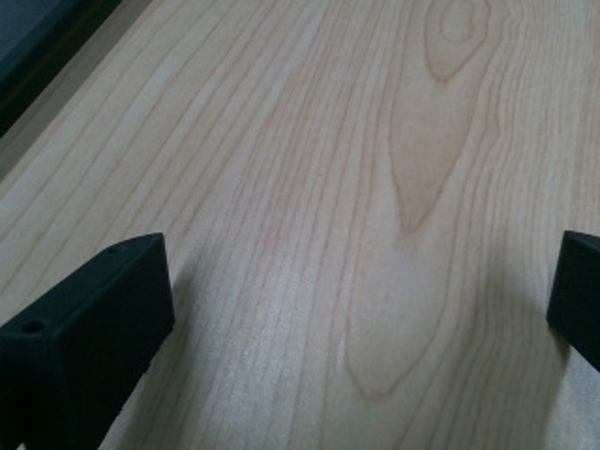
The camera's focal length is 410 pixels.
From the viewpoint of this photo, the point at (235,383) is 8.1 cm away.
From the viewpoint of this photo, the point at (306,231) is 9.5 cm away.
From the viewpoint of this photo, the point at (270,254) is 9.4 cm away.
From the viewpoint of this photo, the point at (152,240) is 7.3 cm away.
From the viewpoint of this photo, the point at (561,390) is 7.4 cm away.
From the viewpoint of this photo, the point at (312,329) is 8.5 cm away.
